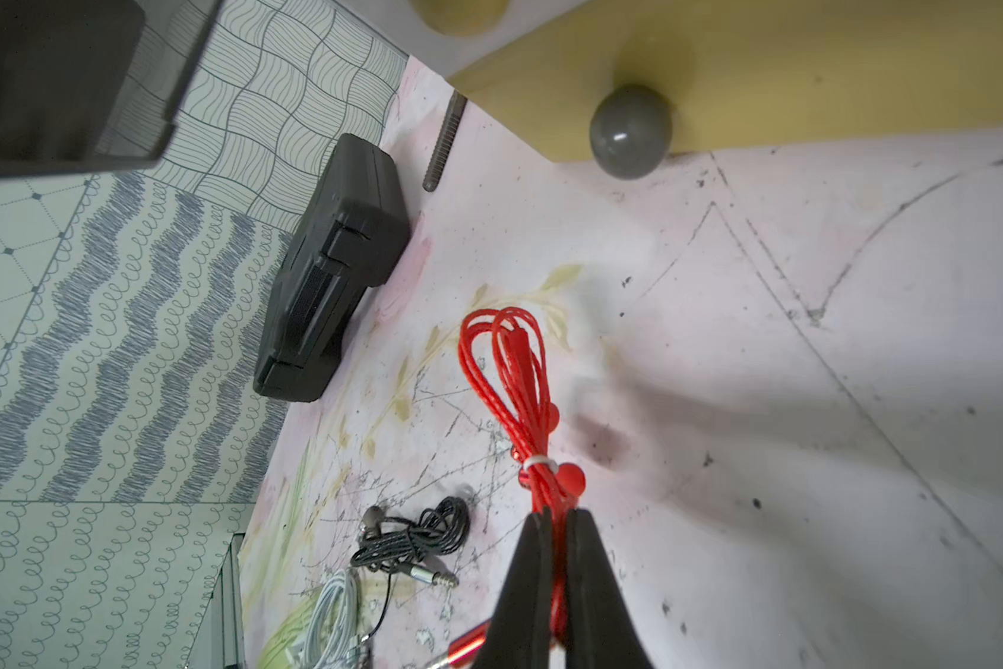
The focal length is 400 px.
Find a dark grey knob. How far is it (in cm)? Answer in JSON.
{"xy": [632, 132], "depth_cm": 13.1}
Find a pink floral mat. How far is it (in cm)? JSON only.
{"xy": [853, 388], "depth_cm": 10.4}
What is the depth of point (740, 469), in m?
0.118
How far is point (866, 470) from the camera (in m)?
0.097
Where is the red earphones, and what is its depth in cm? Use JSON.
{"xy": [518, 375], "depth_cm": 12.5}
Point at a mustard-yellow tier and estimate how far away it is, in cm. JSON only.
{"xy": [853, 48], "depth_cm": 9.1}
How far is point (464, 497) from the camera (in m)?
0.209
